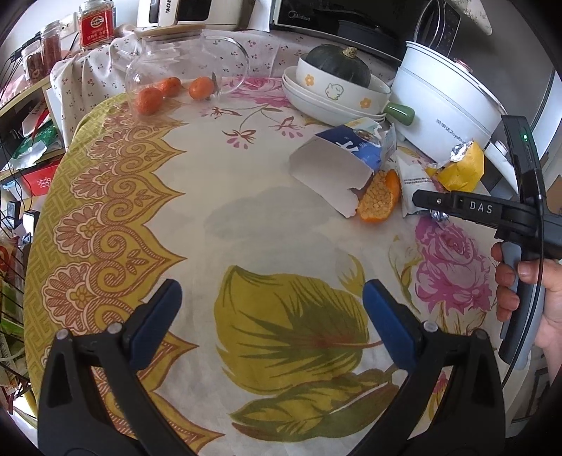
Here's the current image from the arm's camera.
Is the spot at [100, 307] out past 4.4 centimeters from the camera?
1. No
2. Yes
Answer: 2. Yes
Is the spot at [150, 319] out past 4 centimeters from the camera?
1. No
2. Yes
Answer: 2. Yes
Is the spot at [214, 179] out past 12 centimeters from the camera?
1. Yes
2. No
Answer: 1. Yes
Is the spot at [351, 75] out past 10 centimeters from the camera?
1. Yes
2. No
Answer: 1. Yes
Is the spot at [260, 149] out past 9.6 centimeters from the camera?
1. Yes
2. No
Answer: 1. Yes
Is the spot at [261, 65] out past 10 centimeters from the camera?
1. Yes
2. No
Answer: 1. Yes
